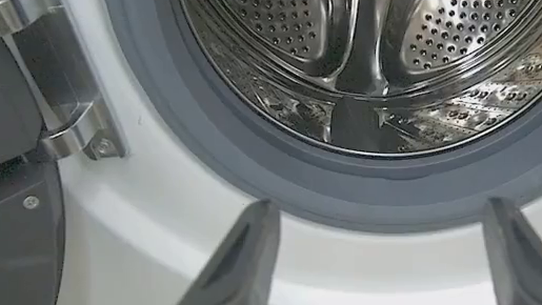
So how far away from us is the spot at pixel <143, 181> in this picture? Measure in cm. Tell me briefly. Somewhere near 38.8 centimeters.
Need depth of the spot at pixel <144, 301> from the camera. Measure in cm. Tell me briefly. Somewhere near 43.1 centimeters.
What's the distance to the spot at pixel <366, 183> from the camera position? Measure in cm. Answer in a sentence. It's about 41.5 centimeters away.
